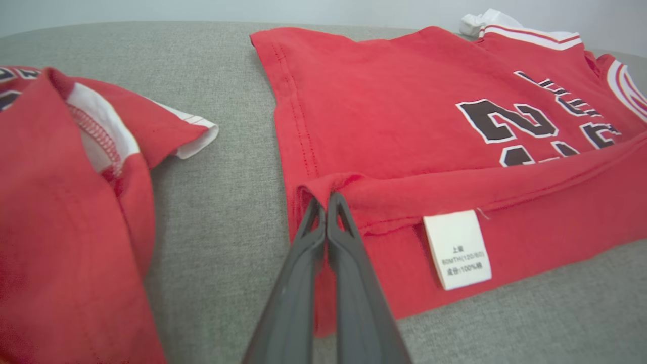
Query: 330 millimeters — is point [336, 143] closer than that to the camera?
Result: yes
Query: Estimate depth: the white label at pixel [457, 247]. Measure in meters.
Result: roughly 0.112 meters
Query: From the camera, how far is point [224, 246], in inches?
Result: roughly 4.4 inches
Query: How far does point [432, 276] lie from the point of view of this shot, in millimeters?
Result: roughly 112 millimeters
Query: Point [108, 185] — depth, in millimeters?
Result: roughly 87 millimeters
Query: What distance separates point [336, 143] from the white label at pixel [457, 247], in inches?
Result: roughly 3.2 inches
